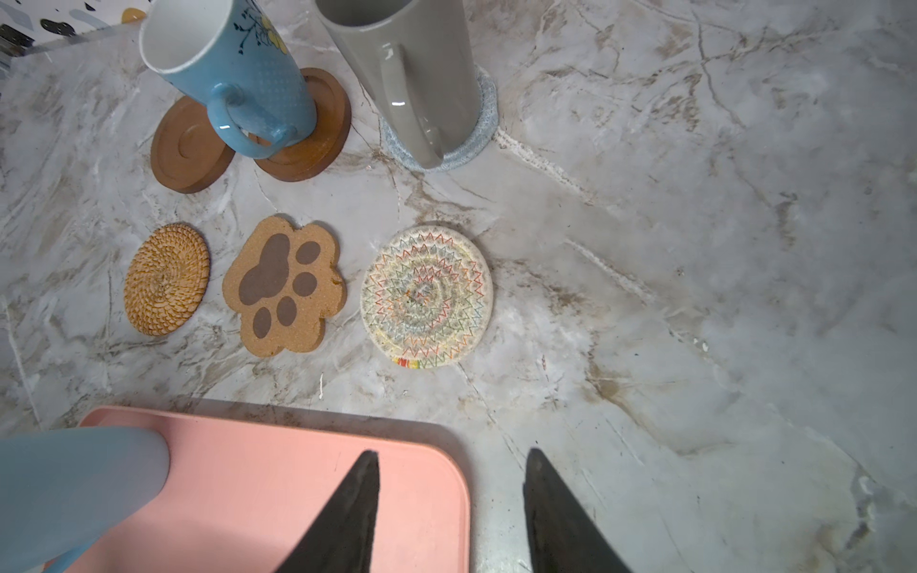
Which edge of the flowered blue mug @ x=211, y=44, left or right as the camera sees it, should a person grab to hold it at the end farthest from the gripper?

Left.

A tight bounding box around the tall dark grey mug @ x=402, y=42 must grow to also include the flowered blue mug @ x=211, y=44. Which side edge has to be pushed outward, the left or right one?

Left.

